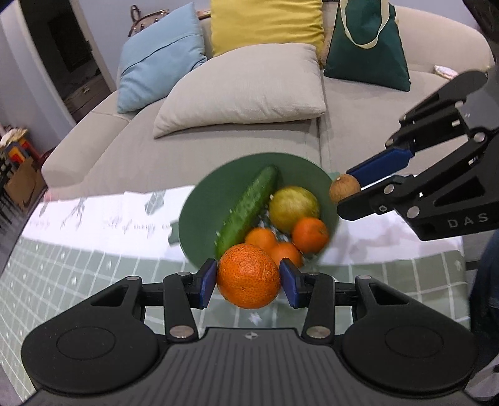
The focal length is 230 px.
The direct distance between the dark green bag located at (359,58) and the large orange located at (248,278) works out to 63 cm.
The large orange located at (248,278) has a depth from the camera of 14 cm.
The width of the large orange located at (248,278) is 4 cm.
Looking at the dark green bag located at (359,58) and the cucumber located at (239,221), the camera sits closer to the cucumber.
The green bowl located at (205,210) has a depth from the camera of 32 cm.
